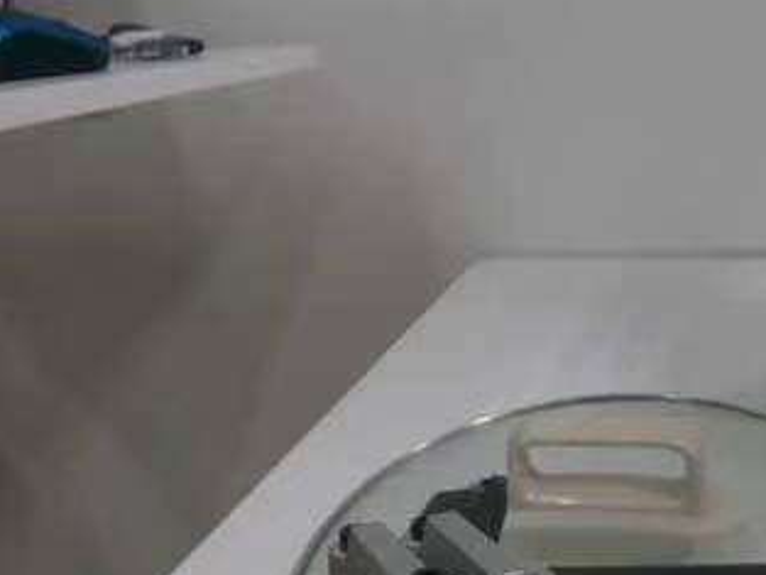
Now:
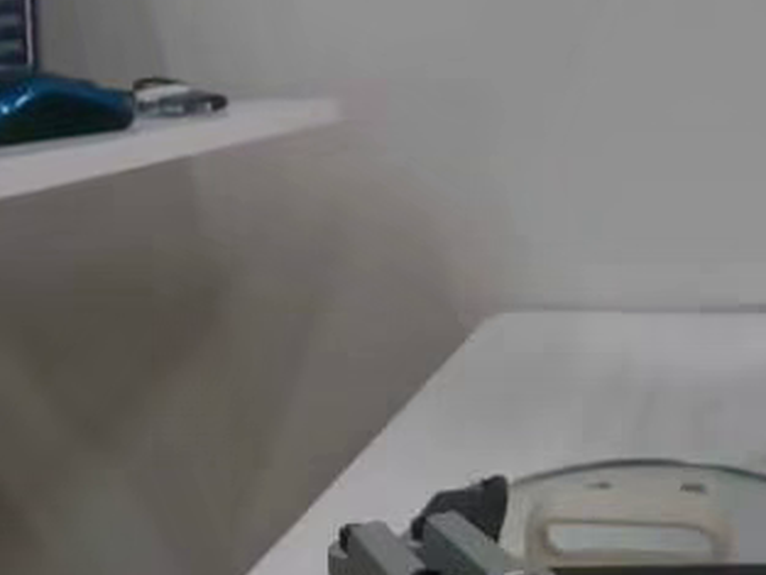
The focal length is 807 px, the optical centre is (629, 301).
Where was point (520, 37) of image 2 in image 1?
out of view
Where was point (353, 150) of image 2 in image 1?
[333, 98]
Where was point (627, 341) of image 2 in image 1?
[609, 286]
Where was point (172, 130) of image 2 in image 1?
[149, 72]
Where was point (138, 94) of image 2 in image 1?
[112, 38]
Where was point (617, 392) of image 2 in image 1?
[599, 334]
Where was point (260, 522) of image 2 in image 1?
[250, 472]
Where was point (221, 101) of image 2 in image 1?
[198, 45]
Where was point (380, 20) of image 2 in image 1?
out of view
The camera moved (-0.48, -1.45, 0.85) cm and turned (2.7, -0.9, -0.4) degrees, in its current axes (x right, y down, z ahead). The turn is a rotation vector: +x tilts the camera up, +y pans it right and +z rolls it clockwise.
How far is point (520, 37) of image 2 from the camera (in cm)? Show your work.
Match in image 1: out of view, so can't triangulate
Depth by eye ≈ 70.3 cm
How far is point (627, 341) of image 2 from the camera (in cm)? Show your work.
Match in image 1: (609, 286)
Lens distortion: small
Corrected for the turn = (609, 286) rotated by (-2.7, 0.9, 0.4) degrees = (622, 324)
Shift in y = 324 - 341 = -17 px
Pixels from centre = 324 - 301 = 23 px
Depth = (focal length · move down - pixels from centre · move ahead) / shift = (807 · (-1.45) - 23 · 0.85) / (-17) = (-1170.15 - 19.55) / (-17) = -1189.7 / (-17) = 70.0 cm
